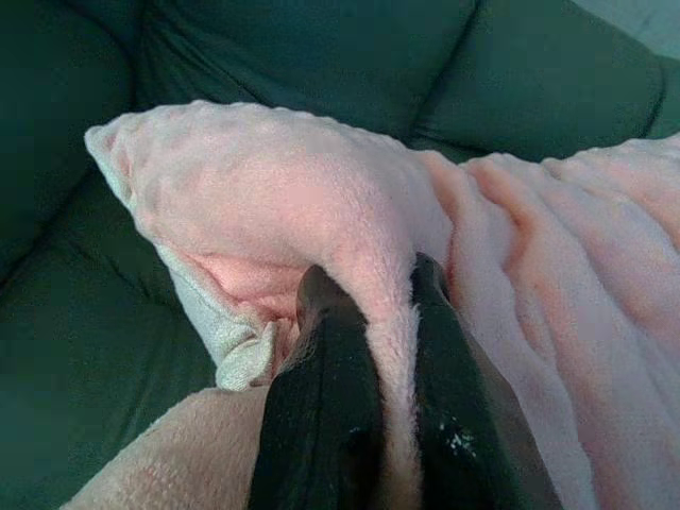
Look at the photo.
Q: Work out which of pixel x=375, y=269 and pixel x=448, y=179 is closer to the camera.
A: Pixel x=375, y=269
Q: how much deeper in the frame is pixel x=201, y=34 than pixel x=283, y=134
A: 54.7 cm
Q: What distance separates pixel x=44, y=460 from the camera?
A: 37.2 cm
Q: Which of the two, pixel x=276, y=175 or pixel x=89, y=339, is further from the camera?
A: Pixel x=89, y=339
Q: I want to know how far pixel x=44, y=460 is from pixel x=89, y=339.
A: 10.6 cm
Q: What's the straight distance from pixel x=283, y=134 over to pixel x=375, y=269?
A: 5.1 cm
